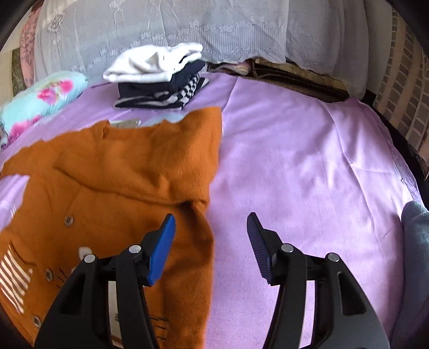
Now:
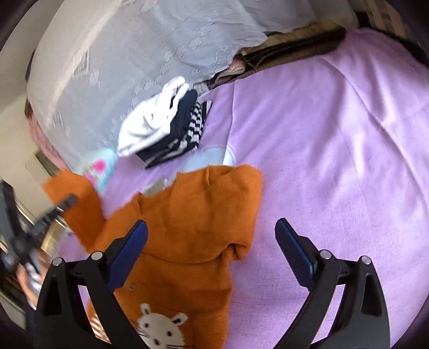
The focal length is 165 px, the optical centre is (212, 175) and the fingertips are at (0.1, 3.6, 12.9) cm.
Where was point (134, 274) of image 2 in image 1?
[73, 204]
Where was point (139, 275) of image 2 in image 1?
[80, 207]
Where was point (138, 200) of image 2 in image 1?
[103, 128]
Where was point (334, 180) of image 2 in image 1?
[311, 180]
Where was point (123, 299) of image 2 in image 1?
[50, 235]
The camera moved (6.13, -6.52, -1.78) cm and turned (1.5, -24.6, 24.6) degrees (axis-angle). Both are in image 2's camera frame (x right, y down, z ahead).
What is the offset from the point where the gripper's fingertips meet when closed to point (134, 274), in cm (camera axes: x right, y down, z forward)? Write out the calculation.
Same point in image 1: (73, 204)
Lens distortion: noticeable, but triangulation still works here
Without the rotation = (73, 204) rotated by (-1.5, 24.6, -24.6) degrees = (183, 234)
Shift in x = 183 - 134 = 49 px
Pixels from centre = 183 - 212 = -29 px
Depth = (focal length * move right - pixels from centre * move ahead) / shift = (165 * 6.13 - (-29) * (-1.78)) / 49 = (1011.45 - 51.62) / 49 = 959.83 / 49 = 19.6 cm
Right of the camera ≈ -11.8 cm
Down from the camera ≈ 14.9 cm
From the fingertips = (right, down, depth) - fingertips = (-11.8, 14.9, 19.6) - (0.1, 3.6, 12.9) = (-11.9, 11.3, 6.7) cm
Between the fingers? no
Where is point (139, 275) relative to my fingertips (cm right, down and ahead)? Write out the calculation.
Same point in image 1: (80, 207)
Lens distortion: noticeable, but triangulation still works here
Without the rotation = (80, 207) rotated by (-1.5, 24.6, -24.6) degrees = (189, 235)
Shift in x = 189 - 139 = 50 px
Pixels from centre = 189 - 212 = -23 px
Depth = (focal length * move right - pixels from centre * move ahead) / shift = (165 * 6.13 - (-23) * (-1.78)) / 50 = (1011.45 - 40.94) / 50 = 970.51 / 50 = 19.4 cm
Right of the camera ≈ -10.9 cm
Down from the camera ≈ 14.9 cm
From the fingertips = (right, down, depth) - fingertips = (-10.9, 14.9, 19.4) - (0.1, 3.6, 12.9) = (-11.0, 11.3, 6.5) cm
Between the fingers? no
